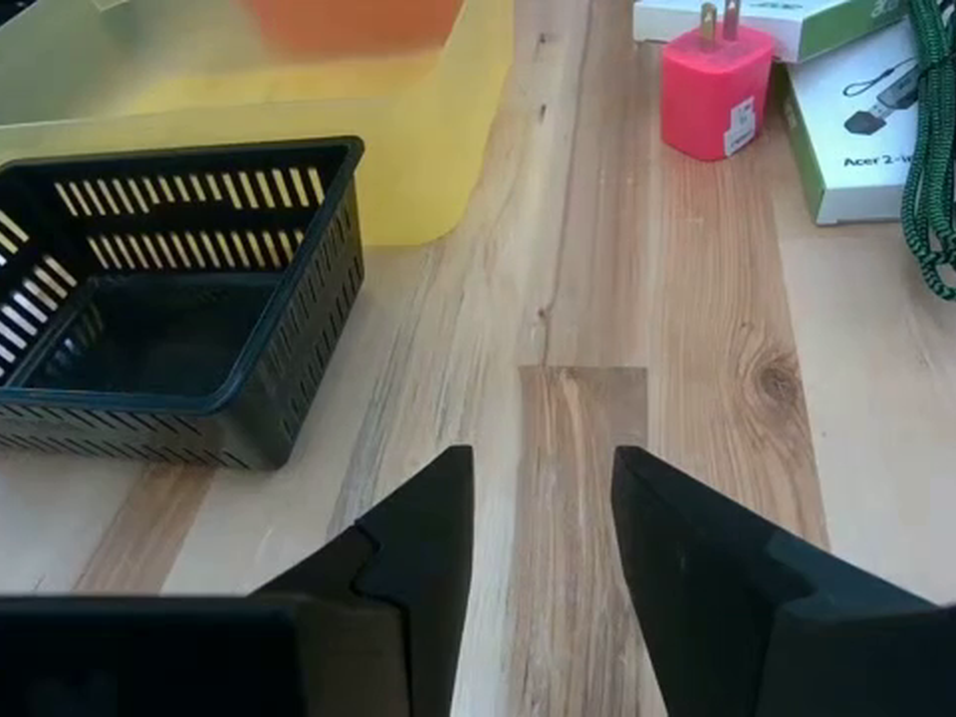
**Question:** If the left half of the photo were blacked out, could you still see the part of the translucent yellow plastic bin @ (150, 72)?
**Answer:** No

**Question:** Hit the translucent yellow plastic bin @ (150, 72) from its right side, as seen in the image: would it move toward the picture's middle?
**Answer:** No

